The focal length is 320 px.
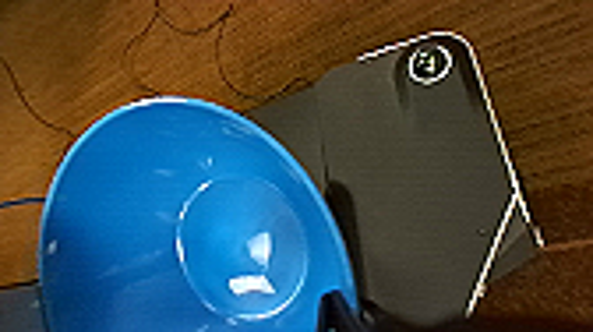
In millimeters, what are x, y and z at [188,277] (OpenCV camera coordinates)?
(-65, 68, 195)

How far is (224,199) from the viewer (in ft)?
0.628

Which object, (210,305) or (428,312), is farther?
(428,312)

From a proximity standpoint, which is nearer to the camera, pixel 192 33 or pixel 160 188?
pixel 160 188

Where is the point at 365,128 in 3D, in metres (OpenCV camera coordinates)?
(0.102, -0.055, 0.469)

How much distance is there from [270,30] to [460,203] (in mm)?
644

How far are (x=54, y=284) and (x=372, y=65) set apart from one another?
459mm

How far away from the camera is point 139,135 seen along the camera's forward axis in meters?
0.165

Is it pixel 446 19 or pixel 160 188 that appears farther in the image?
pixel 446 19

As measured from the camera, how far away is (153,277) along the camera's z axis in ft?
0.617

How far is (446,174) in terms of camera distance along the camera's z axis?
1.305 feet

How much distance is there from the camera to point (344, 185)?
46.2cm

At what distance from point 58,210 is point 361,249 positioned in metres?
0.349

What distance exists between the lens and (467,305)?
1.160ft

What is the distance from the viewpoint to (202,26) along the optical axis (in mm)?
900

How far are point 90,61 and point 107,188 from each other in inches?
44.92

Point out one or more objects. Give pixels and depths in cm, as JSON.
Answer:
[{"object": "bright blue bowl", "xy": [178, 231], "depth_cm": 19.7}]

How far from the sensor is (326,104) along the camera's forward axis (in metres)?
0.512
